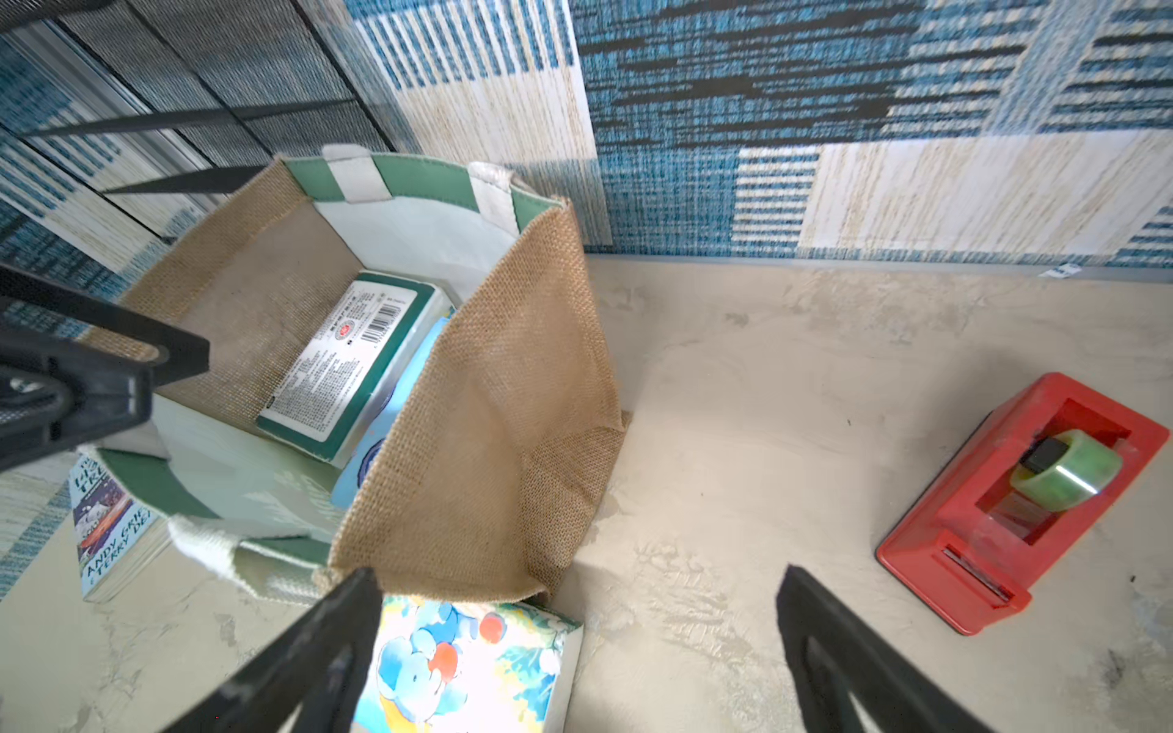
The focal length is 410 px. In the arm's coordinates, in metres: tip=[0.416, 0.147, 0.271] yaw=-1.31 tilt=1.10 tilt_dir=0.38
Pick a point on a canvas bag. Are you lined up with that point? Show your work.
Canvas bag: pixel (466, 523)
Where the gripper would land if it went straight down: (661, 654)
Gap right in the image ≈ -0.088 m
Gap up in the image ≈ 0.050 m
Image right, in the arm's axes = (cos(yaw), sin(yaw)) = (cos(-1.31), sin(-1.31)) = (0.258, -0.966)
Image up, in the arm's axes = (-sin(yaw), cos(yaw)) = (0.966, 0.258)
Move = gap right × image right + gap up × image up = -0.088 × (0.258, -0.966) + 0.050 × (0.966, 0.258) = (0.026, 0.098) m
Goal = tip + move = (0.416, 0.147) + (0.026, 0.098) = (0.442, 0.245) m
Length of the move = √(0.026² + 0.098²) = 0.101 m
Lined up (within 0.02 m)? 0.101 ≥ 0.02, so no
